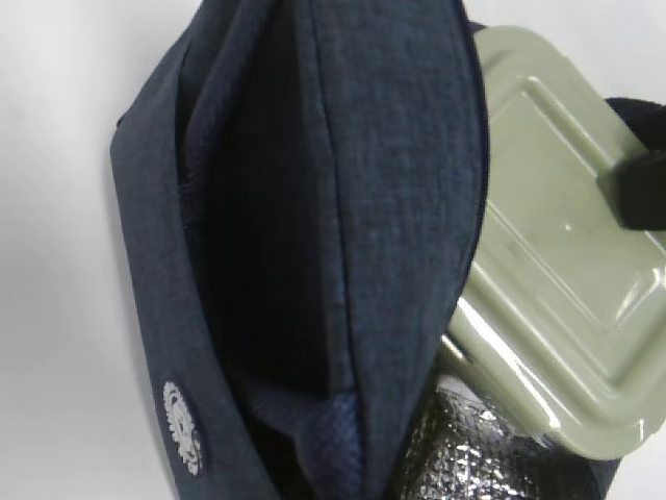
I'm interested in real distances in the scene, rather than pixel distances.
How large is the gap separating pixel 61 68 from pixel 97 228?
3.88 inches

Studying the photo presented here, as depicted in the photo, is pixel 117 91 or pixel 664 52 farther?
pixel 664 52

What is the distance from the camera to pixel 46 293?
9.81 inches

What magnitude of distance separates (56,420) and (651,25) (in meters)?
0.58

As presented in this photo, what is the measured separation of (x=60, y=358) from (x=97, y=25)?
0.19 metres

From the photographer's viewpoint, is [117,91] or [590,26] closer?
[117,91]

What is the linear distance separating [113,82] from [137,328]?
0.14m

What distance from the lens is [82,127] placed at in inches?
11.15

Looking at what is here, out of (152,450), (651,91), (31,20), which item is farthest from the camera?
(651,91)

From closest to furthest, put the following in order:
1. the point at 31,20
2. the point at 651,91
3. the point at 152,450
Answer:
the point at 152,450
the point at 31,20
the point at 651,91

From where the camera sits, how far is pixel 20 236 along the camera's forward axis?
25.4 cm

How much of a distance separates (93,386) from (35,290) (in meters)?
0.05

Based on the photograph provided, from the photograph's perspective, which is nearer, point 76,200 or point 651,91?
point 76,200

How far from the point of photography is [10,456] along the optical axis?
0.22m

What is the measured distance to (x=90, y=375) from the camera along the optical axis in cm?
24.3

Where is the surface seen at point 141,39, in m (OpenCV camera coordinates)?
(-0.117, -0.118, 0.314)

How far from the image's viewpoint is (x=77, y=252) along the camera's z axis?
0.853 feet

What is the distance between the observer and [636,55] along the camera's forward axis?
0.47 m

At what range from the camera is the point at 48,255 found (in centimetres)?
25.5

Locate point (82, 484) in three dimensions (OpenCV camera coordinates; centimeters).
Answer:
(-11.0, 11.0, 22.7)

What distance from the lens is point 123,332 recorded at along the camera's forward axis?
25.4 centimetres

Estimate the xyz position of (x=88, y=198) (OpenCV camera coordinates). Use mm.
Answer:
(-128, -19, 271)

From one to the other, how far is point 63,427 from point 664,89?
52.7 cm
